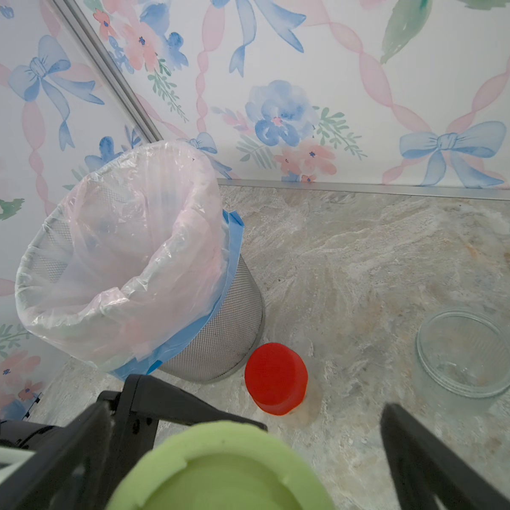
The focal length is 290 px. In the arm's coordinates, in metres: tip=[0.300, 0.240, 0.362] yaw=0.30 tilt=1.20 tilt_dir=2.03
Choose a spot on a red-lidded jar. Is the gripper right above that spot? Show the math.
Red-lidded jar: at (276, 376)
Going straight down, the gripper lands at: (357, 491)
Offset right in the picture ≈ -0.054 m
Offset up in the picture ≈ 0.089 m
Picture right, in the arm's axes = (cos(yaw), sin(yaw)) = (cos(0.30), sin(0.30)) = (0.955, 0.296)
Picture up, in the arm's axes = (-sin(yaw), cos(yaw)) = (-0.296, 0.955)
Move = offset right * picture right + offset up * picture up = -0.054 * (0.955, 0.296) + 0.089 * (-0.296, 0.955) = (-0.078, 0.069) m
Goal = tip + move = (0.300, 0.240) + (-0.078, 0.069) = (0.222, 0.309) m
Length of the move = sqrt((-0.078)^2 + 0.069^2) = 0.104 m
Lined up (within 0.02 m)? 0.104 >= 0.02, so no
